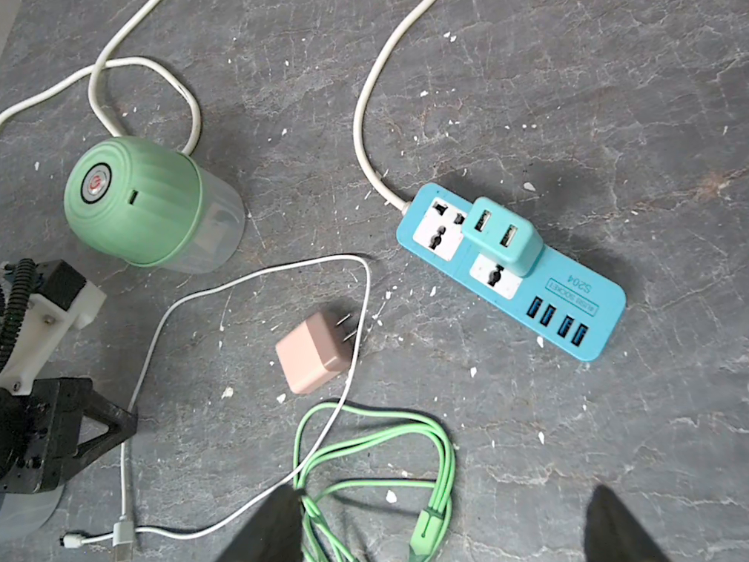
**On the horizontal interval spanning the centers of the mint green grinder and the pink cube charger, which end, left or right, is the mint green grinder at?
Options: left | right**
left

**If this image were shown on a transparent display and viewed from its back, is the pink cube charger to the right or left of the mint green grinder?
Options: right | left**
left

